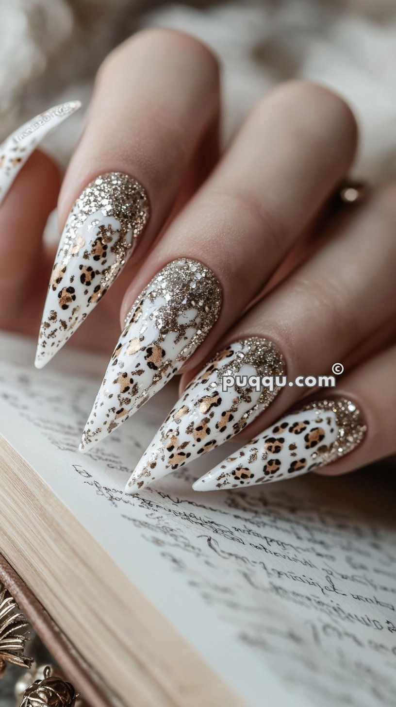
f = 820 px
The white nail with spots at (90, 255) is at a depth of 0.110 meters.
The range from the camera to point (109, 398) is 0.108 meters.
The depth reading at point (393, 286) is 0.128 meters.
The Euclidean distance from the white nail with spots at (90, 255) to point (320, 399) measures 0.038 meters.
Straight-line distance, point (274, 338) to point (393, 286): 0.026 meters.
